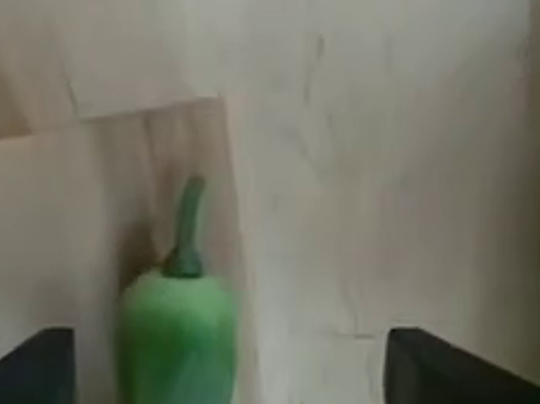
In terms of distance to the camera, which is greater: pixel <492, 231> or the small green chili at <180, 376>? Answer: In terms of distance to the camera, between pixel <492, 231> and the small green chili at <180, 376> the larger belongs to pixel <492, 231>.
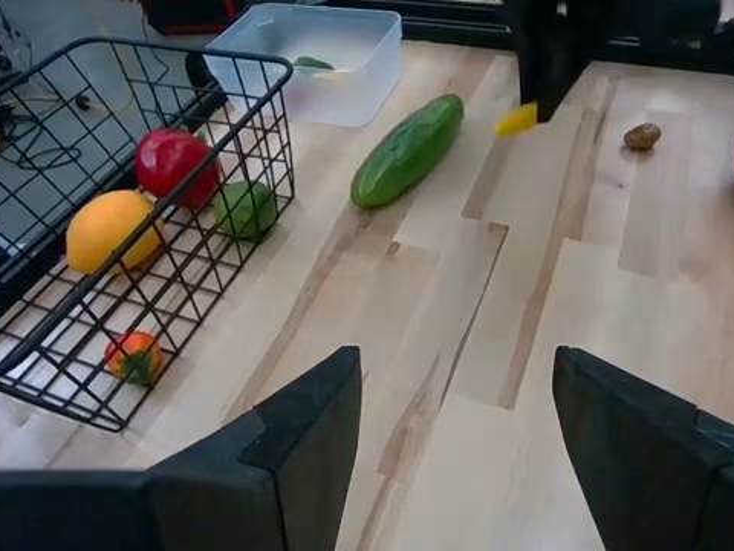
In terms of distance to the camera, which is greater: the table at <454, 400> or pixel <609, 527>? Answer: In terms of distance to the camera, between the table at <454, 400> and pixel <609, 527> the larger belongs to the table at <454, 400>.
